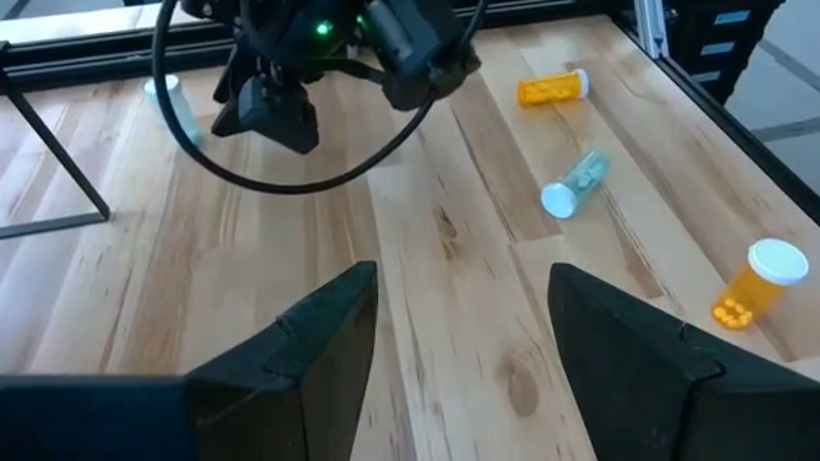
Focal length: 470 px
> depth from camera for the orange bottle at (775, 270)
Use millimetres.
about 246 mm
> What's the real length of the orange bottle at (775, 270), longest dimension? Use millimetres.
about 66 mm
